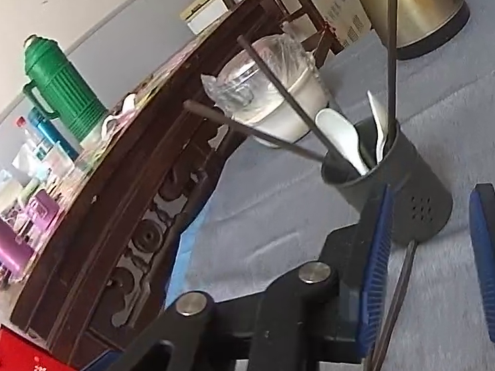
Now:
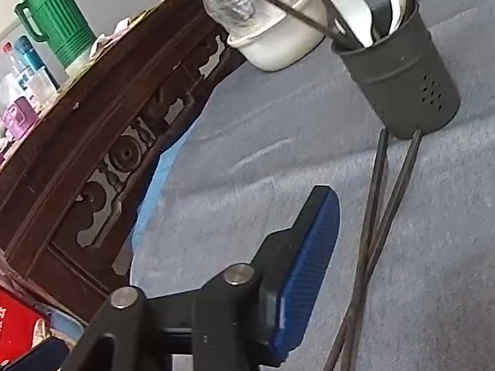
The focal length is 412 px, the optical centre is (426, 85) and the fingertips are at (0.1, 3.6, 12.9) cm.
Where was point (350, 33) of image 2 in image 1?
[338, 155]
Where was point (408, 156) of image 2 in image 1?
[404, 266]
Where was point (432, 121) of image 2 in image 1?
[425, 231]
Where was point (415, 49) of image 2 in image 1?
[402, 173]
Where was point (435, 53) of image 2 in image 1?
[423, 166]
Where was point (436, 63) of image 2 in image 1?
[424, 177]
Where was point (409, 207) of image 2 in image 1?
[407, 319]
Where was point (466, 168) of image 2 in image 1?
[456, 282]
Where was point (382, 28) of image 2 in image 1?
[369, 144]
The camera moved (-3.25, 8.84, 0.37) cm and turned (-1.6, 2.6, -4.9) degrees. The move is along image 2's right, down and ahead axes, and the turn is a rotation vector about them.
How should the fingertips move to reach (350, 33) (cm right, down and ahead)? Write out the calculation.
Match in image 1: (338, 155)
Lens distortion: small
With the camera's turn undone = (338, 155) rotated by (1.6, -2.6, 4.9) degrees = (313, 135)
Disparity in y = 135 - 33 = 102 px
Pixels from centre = 135 - 85 = 50 px
Depth = (focal length * move down - pixels from centre * move ahead) / disparity = (412 * 8.84 - 50 * 0.37) / 102 = (3642.08 - 18.5) / 102 = 3623.58 / 102 = 35.5 cm
Right of the camera ≈ -6.7 cm
Down from the camera ≈ -4.6 cm
Offset = (right, down, depth) - fingertips = (-6.7, -4.6, 35.5) - (0.1, 3.6, 12.9) = (-6.8, -8.2, 22.6) cm
Between the fingers? no
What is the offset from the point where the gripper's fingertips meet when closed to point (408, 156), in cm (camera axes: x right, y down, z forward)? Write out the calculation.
Match in image 1: (404, 266)
Lens distortion: too large to triangulate
Depth ≈ 33.1 cm
Right of the camera = (x - centre x) * depth / focal length = (408 - 426) * 33.1 / 412 = -1.4 cm
Down from the camera = (y - centre y) * depth / focal length = (156 - 85) * 33.1 / 412 = 5.7 cm
Offset = (right, down, depth) - fingertips = (-1.4, 5.7, 33.1) - (0.1, 3.6, 12.9) = (-1.5, 2.1, 20.2) cm
Between the fingers? no
